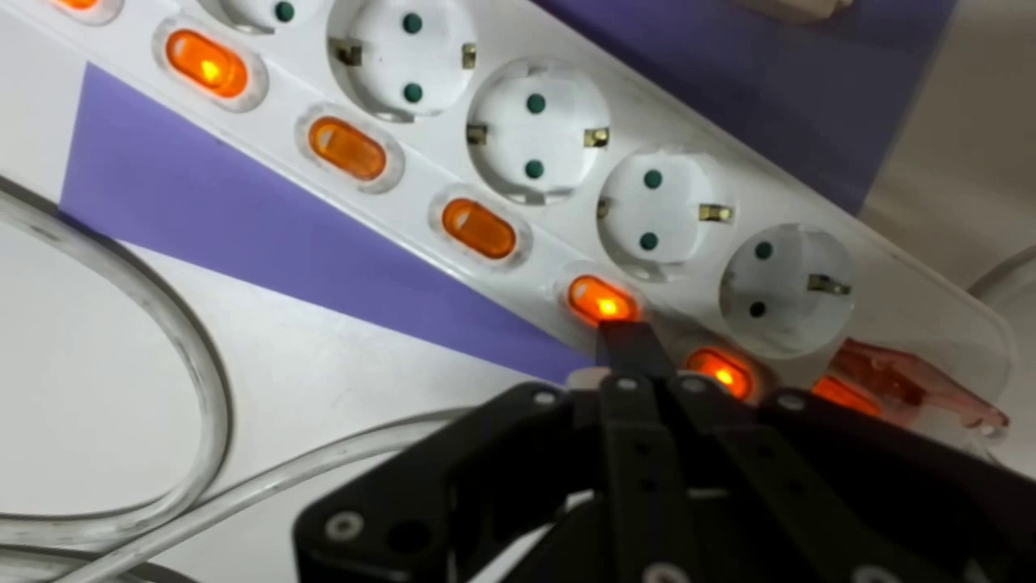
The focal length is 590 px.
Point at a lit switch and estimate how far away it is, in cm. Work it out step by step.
Pixel: (600, 300)
Edge pixels: (570, 287), (632, 320)
Size in the image = √((632 − 570)² + (320 − 287)²) = 70 px
Physical size ≈ 2.0 cm
Depth = focal length × physical size / size in the image = 590 × 2.0 / 70 = 16.9 cm
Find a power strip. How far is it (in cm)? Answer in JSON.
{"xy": [906, 300], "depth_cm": 17.2}
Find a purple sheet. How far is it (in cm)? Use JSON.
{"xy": [267, 222], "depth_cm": 20.3}
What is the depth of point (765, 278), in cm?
18.7
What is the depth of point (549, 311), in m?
0.174
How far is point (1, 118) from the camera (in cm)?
19.4
